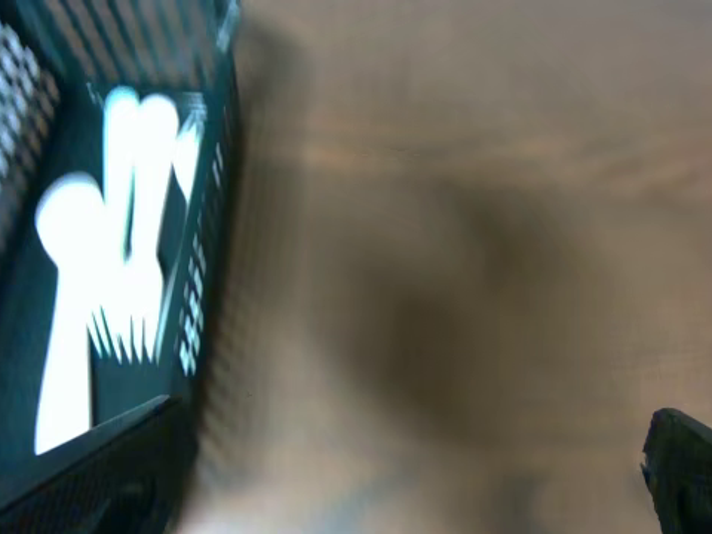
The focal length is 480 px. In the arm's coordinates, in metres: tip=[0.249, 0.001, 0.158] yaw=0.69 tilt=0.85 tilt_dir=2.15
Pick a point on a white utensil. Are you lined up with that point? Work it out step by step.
White utensil: pixel (68, 220)
Going straight down, the gripper lands at: (374, 464)
Error right in the picture ≈ -0.176 m
Error up in the picture ≈ 0.125 m
Picture right, in the arm's axes = (cos(yaw), sin(yaw)) = (cos(0.69), sin(0.69)) = (0.771, 0.637)
Picture up, in the arm's axes = (-sin(yaw), cos(yaw)) = (-0.637, 0.771)
Move = error right × picture right + error up × picture up = -0.176 × (0.771, 0.637) + 0.125 × (-0.637, 0.771) = (-0.215, -0.016) m
New position = tip + move = (0.249, 0.001) + (-0.215, -0.016) = (0.034, -0.015) m
Length of the move = √((-0.215)² + (-0.016)²) = 0.216 m
Lined up (within 0.02 m)? 0.216 ≥ 0.02, so no
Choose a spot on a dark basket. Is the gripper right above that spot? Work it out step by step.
Dark basket: pixel (42, 54)
Going straight down, the gripper lands at: (374, 464)
Error right in the picture ≈ -0.197 m
Error up in the picture ≈ 0.211 m
Picture right, in the arm's axes = (cos(yaw), sin(yaw)) = (cos(0.69), sin(0.69)) = (0.771, 0.637)
Picture up, in the arm's axes = (-sin(yaw), cos(yaw)) = (-0.637, 0.771)
Move = error right × picture right + error up × picture up = -0.197 × (0.771, 0.637) + 0.211 × (-0.637, 0.771) = (-0.286, 0.037) m
New position = tip + move = (0.249, 0.001) + (-0.286, 0.037) = (-0.037, 0.038) m
Length of the move = √((-0.286)² + 0.037²) = 0.288 m
Lined up (within 0.02 m)? 0.288 ≥ 0.02, so no
